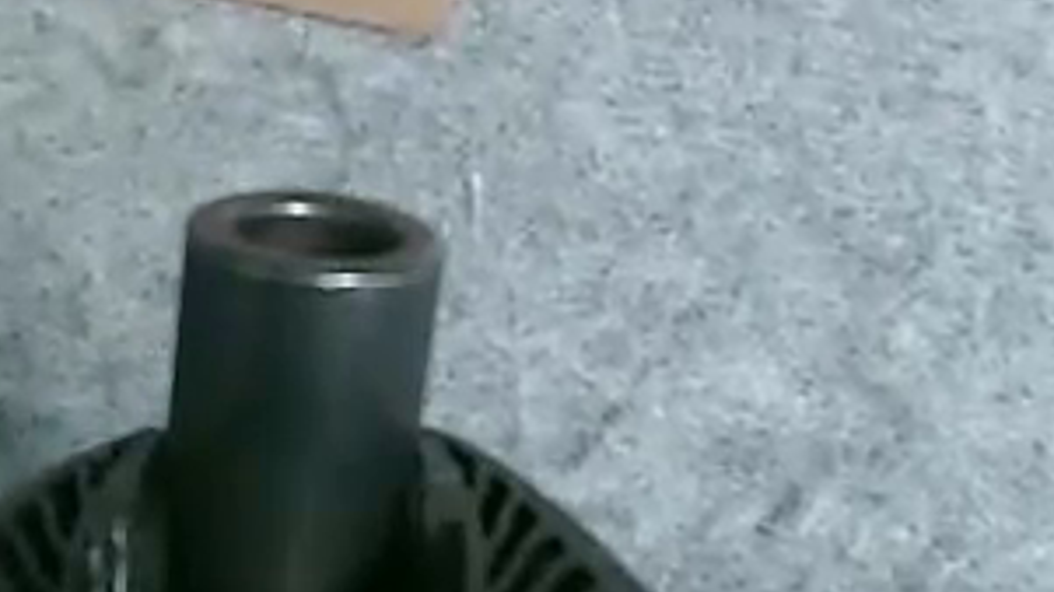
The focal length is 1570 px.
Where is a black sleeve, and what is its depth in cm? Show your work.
Location: (306, 390)
Edges: (165, 441), (415, 471)
Apparent size = sqrt((415 - 165)^2 + (471 - 441)^2) = 252 px
Real size: about 1.8 cm
Depth = focal length * real size / apparent size = 1570 * 1.8 / 252 = 11.2 cm
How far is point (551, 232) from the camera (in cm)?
23.8
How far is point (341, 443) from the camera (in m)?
0.11
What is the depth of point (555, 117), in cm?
25.3
